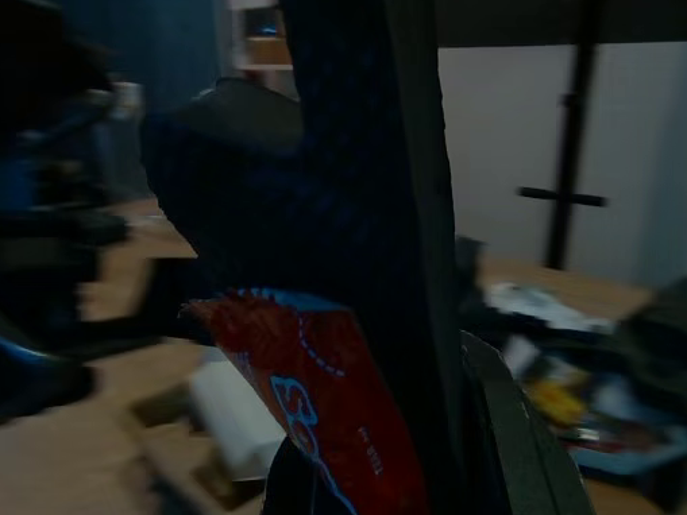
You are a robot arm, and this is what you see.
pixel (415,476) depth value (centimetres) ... 6.6
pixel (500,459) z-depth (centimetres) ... 6.4
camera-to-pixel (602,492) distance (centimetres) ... 25.3
